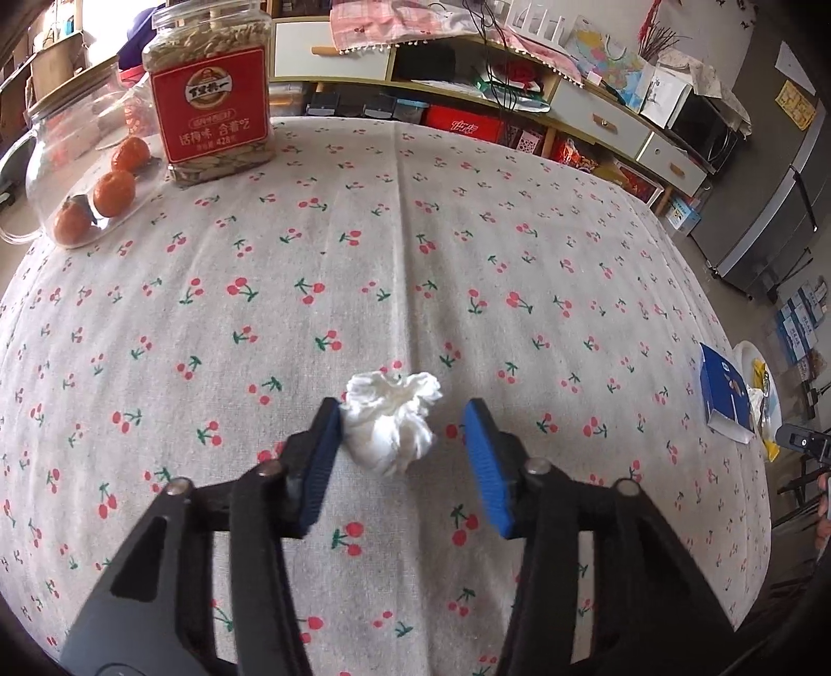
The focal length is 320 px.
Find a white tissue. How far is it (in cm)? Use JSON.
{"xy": [388, 432], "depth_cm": 10.4}
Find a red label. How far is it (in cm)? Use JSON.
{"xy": [212, 102], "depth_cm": 14.6}
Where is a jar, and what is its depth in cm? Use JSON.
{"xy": [203, 125], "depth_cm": 15.7}
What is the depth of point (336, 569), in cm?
9.1
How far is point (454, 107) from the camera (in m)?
0.914
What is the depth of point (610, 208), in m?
0.285
